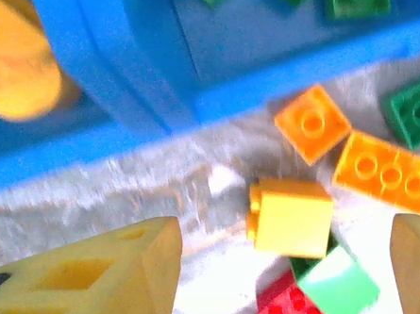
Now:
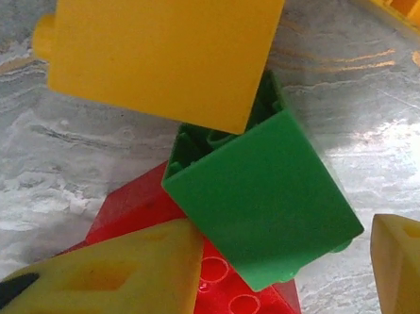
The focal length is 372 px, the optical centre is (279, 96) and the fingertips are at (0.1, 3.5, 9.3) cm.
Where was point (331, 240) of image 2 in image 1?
[367, 300]
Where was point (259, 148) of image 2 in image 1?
[332, 263]
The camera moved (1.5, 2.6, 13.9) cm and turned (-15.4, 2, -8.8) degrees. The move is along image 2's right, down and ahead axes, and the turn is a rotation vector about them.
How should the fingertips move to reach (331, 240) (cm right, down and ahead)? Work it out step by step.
In image 1: (367, 300)
Lens distortion: too large to triangulate
Estimated depth ~ 8.8 cm
Right of the camera = (x - centre x) * depth / focal length = (331 - 279) * 8.8 / 372 = 1.2 cm
Down from the camera = (y - centre y) * depth / focal length = (240 - 96) * 8.8 / 372 = 3.4 cm
From the fingertips = (right, down, depth) - fingertips = (1.2, 3.4, 8.8) - (0.1, 3.5, 9.3) = (1.1, -0.1, -0.5) cm
Would closing now pinch that exact spot? yes
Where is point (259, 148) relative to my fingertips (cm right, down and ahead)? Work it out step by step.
In image 1: (332, 263)
Lens distortion: small
Without the rotation = (332, 263) rotated by (15.4, -2, 8.8) degrees = (298, 158)
Shift in x = 298 - 259 = 39 px
Pixels from centre = 298 - 279 = 19 px
Depth = (focal length * move right - pixels from centre * move ahead) / shift = (372 * 1.5 - 19 * 13.9) / 39 = (558 - 264.1) / 39 = 293.9 / 39 = 7.5 cm
Right of the camera = (x - centre x) * depth / focal length = (259 - 279) * 7.5 / 372 = -0.4 cm
Down from the camera = (y - centre y) * depth / focal length = (148 - 96) * 7.5 / 372 = 1.0 cm
From the fingertips = (right, down, depth) - fingertips = (-0.4, 1.0, 7.5) - (0.1, 3.5, 9.3) = (-0.5, -2.5, -1.8) cm
Would closing now pinch that exact spot? no
